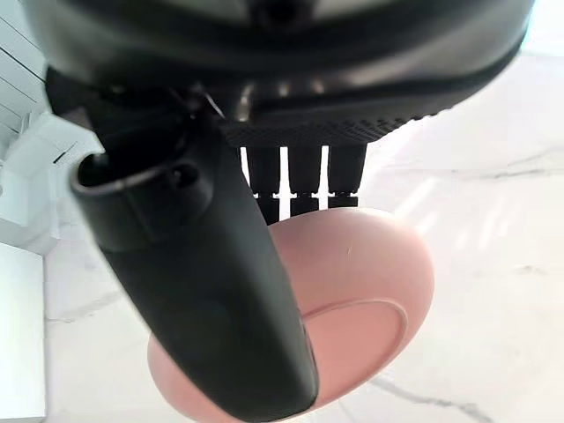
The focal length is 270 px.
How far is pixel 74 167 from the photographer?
4.9 cm

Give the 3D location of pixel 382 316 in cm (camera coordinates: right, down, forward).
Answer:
(4.2, 4.4, 11.5)

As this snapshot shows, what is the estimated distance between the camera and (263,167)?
119 millimetres

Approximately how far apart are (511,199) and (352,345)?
0.574 m

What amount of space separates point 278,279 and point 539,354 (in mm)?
561

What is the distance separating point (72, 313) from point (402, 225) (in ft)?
3.582

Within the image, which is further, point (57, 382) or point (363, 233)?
point (57, 382)

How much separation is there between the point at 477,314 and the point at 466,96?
0.534 metres

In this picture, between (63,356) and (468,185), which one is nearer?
(468,185)

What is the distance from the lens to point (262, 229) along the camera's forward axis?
62mm

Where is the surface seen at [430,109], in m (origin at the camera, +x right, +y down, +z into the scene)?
(0.034, -0.025, 0.062)

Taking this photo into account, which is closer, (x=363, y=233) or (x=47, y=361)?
(x=363, y=233)

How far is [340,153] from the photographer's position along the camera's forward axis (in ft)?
0.518

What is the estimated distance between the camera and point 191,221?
5.0 cm

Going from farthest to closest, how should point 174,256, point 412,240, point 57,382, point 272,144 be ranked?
point 57,382
point 412,240
point 272,144
point 174,256

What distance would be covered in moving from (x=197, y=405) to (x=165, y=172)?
0.318ft

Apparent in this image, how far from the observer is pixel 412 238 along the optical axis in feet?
0.374

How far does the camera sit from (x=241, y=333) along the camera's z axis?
0.060m

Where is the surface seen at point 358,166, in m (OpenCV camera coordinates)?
(0.048, -0.032, 0.174)

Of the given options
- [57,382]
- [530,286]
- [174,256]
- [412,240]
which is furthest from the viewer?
[57,382]

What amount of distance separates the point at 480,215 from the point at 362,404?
1.392 feet

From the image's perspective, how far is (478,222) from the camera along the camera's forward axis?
524mm

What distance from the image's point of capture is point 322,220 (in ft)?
0.322
